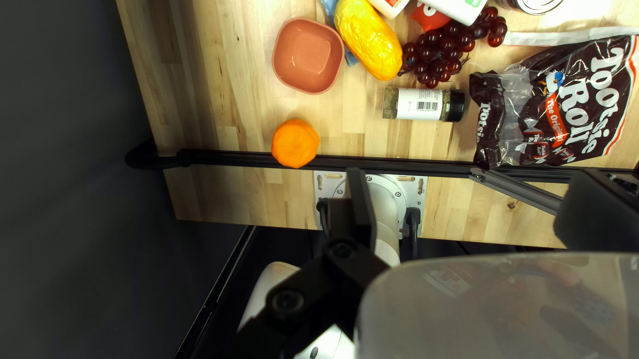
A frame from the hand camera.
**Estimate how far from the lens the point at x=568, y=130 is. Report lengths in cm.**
45.0 centimetres

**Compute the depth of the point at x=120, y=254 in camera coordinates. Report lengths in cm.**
59.5 centimetres

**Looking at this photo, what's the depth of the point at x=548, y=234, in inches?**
23.3 inches

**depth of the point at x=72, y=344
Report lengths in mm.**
508 millimetres

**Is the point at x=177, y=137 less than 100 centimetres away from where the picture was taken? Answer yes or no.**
yes

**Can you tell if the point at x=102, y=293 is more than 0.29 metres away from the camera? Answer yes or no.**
yes

